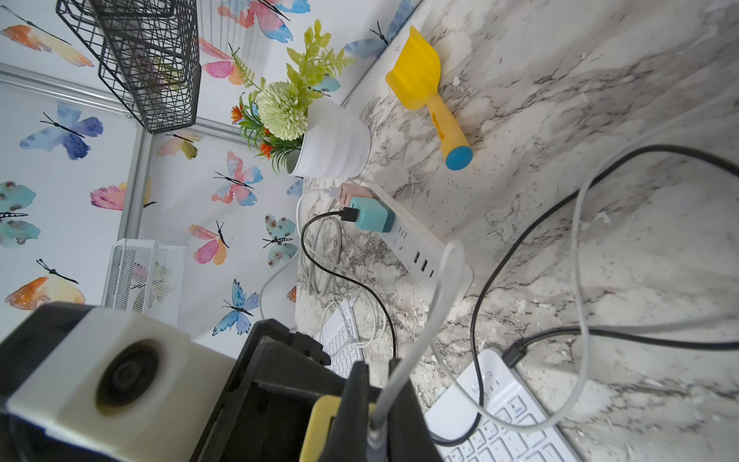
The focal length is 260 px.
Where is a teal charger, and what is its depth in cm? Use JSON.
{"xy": [375, 218], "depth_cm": 30.4}
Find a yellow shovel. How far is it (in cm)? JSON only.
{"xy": [414, 76], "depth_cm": 33.6}
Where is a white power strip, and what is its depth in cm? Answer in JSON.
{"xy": [414, 244], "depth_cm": 27.8}
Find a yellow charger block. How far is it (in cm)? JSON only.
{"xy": [324, 411], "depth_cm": 8.6}
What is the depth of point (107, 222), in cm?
59.8
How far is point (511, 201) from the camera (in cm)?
21.7
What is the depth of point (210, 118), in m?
0.705
